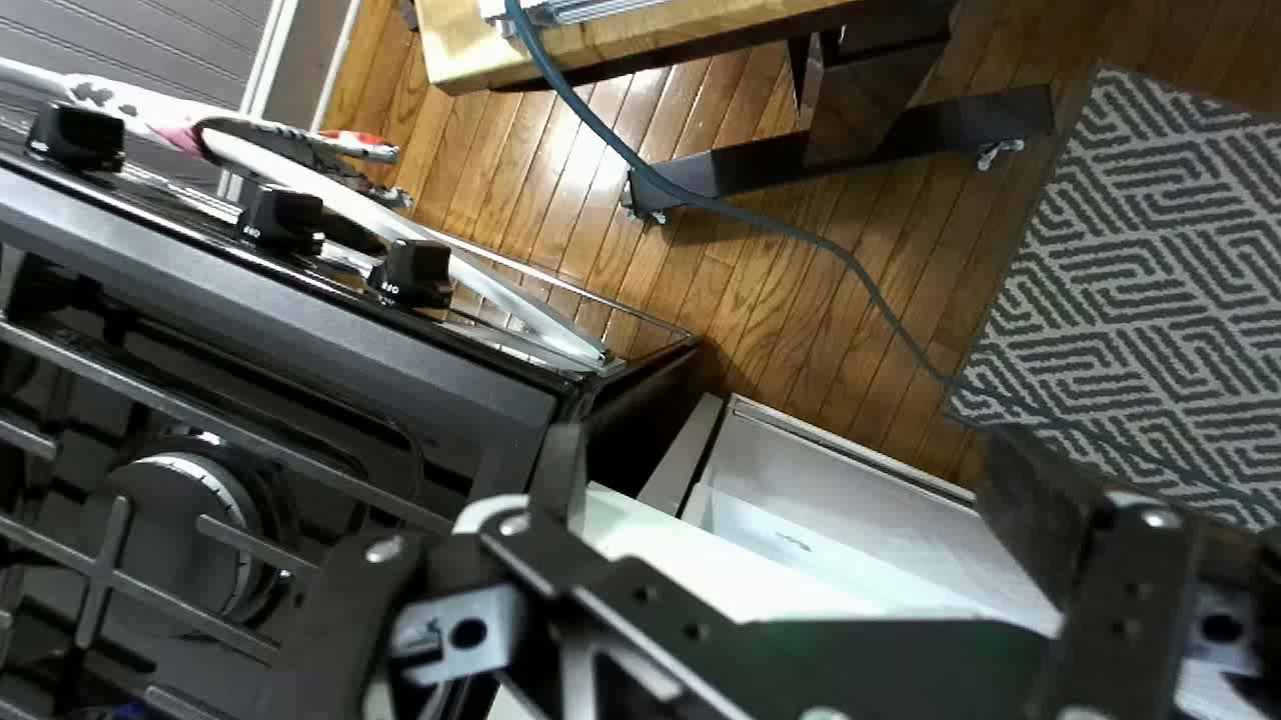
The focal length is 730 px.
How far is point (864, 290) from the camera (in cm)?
122.0
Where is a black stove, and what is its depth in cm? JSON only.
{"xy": [251, 413], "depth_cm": 39.4}
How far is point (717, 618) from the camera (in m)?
0.088
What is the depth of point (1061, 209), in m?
1.157
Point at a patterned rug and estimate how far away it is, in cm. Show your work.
Position in the image: (1132, 331)
Endpoints: (1110, 473), (1251, 115)
Apparent size = √((1251 − 1110)² + (473 − 115)²) = 385 px
Real size ≈ 57.6 cm
Depth = focal length × real size / apparent size = 730 × 57.6 / 385 = 109.2 cm
